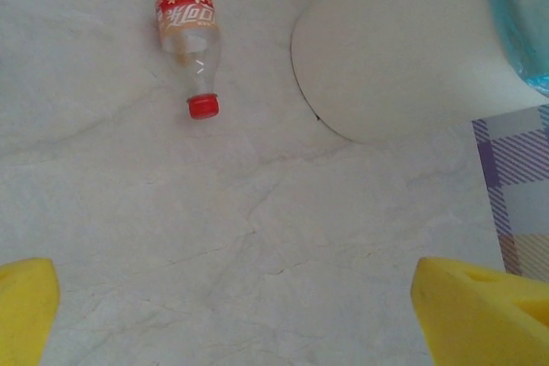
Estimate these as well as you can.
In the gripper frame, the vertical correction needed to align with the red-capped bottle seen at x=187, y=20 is 7 mm up.
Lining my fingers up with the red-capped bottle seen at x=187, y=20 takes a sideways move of 44 mm to the left.
